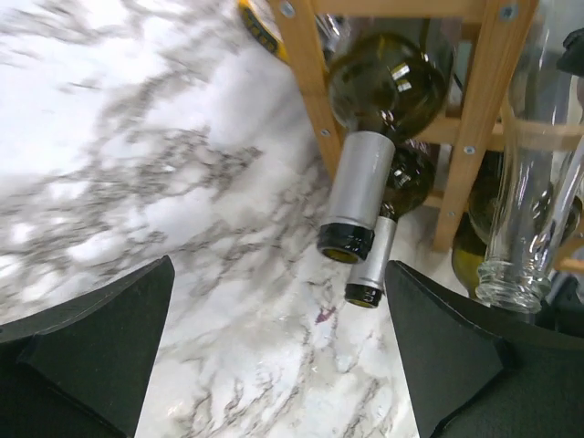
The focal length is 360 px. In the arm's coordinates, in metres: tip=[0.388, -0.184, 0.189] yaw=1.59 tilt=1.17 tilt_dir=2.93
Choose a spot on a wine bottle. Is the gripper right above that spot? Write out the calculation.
Wine bottle: pixel (390, 67)
Going straight down, the gripper lands at: (189, 288)
Gap right in the image ≈ 0.061 m
Gap up in the image ≈ 0.112 m
Image right, in the arm's axes = (cos(yaw), sin(yaw)) = (cos(1.59), sin(1.59)) = (-0.019, 1.000)
Image up, in the arm's axes = (-sin(yaw), cos(yaw)) = (-1.000, -0.019)
Move = gap right × image right + gap up × image up = 0.061 × (-0.019, 1.000) + 0.112 × (-1.000, -0.019) = (-0.113, 0.059) m
Target = tip + move = (0.388, -0.184) + (-0.113, 0.059) = (0.275, -0.125) m
Length of the move = √((-0.113)² + 0.059²) = 0.127 m
Lined up (within 0.02 m)? 0.127 ≥ 0.02, so no
